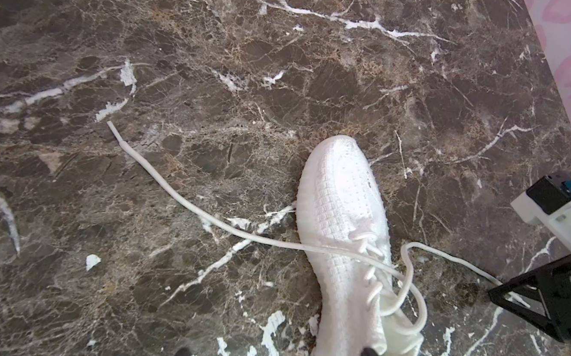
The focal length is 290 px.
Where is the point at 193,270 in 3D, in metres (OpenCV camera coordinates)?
(-0.075, 0.070, 0.226)

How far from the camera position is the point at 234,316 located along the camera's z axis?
0.755 feet

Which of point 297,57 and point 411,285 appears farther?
point 297,57

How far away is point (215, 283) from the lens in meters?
0.230

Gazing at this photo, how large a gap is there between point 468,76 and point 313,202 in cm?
33.8

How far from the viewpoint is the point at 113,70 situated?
0.239 m

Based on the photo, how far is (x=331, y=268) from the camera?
0.237 m

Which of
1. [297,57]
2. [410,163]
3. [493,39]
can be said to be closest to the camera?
[297,57]

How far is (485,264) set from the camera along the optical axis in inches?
14.46

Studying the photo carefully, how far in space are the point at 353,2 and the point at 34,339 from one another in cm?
43.6

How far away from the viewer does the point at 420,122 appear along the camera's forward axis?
14.79 inches

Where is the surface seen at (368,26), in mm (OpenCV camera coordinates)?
(101, -174, 377)

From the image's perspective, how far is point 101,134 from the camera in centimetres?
22.3

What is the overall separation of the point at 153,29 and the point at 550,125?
0.608 metres

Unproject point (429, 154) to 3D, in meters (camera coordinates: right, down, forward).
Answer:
(0.178, -0.025, 0.370)

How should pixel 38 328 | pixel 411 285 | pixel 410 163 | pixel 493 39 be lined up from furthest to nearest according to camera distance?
1. pixel 493 39
2. pixel 410 163
3. pixel 411 285
4. pixel 38 328

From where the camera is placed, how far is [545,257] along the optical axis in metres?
0.421

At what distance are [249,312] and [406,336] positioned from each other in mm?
121

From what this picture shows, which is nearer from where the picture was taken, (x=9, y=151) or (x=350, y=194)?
(x=9, y=151)

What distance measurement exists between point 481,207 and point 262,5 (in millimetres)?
356

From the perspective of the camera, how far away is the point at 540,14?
598mm

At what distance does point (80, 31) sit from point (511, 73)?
0.589 m

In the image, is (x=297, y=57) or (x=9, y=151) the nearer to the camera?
(x=9, y=151)
